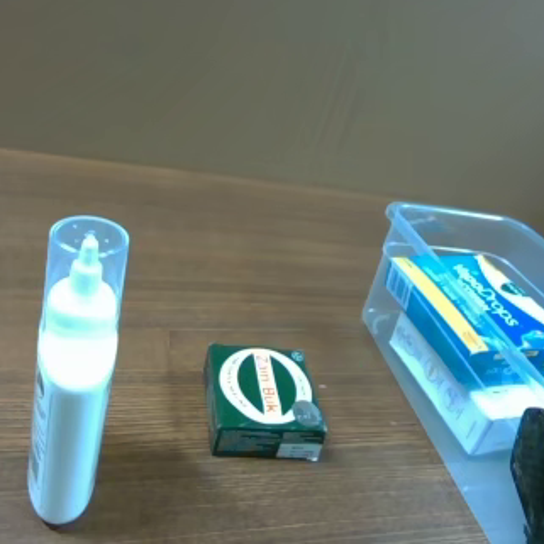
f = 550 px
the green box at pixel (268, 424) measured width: 2.5 inches
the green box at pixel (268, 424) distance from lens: 11.8 inches
